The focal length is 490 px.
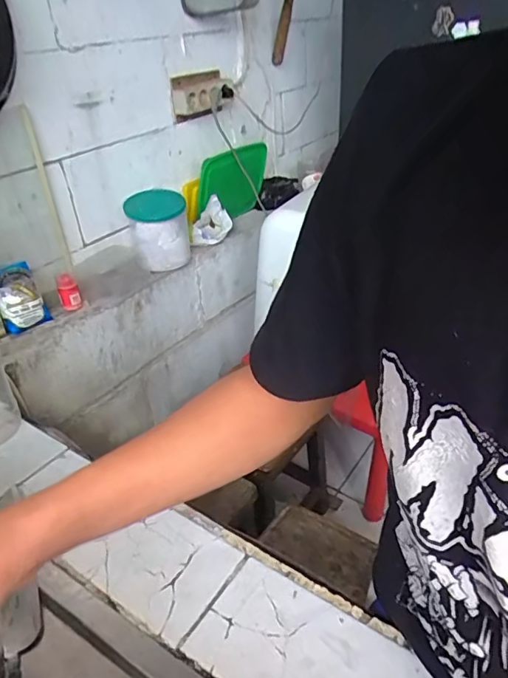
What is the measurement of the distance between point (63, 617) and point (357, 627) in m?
0.290

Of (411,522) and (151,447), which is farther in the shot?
(151,447)

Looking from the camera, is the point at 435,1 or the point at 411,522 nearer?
the point at 411,522

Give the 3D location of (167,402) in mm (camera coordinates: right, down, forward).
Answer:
(-237, 174, 1365)

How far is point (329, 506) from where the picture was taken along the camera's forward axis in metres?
1.525

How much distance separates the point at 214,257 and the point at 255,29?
2.044 ft

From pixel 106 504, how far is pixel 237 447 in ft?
0.348

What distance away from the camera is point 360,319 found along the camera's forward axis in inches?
10.78

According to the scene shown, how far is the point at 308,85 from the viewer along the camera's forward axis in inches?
64.08

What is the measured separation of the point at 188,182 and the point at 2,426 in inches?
31.35

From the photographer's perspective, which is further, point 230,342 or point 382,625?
point 230,342

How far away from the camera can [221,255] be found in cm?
134.7

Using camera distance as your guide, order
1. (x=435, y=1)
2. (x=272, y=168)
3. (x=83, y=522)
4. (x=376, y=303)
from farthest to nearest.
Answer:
(x=272, y=168), (x=435, y=1), (x=83, y=522), (x=376, y=303)

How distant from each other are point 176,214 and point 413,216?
3.214 feet

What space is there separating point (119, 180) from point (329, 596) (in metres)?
0.982

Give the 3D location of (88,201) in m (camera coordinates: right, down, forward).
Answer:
(-0.373, -0.310, 1.114)

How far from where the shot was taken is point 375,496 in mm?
1476

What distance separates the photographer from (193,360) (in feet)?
4.553

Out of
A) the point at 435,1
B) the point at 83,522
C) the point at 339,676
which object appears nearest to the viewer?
the point at 83,522

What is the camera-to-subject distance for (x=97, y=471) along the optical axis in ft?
1.119

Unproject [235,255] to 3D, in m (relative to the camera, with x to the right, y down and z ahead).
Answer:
(-0.051, -0.235, 1.401)

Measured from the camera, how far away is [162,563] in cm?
53.3

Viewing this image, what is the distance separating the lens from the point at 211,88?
1222mm
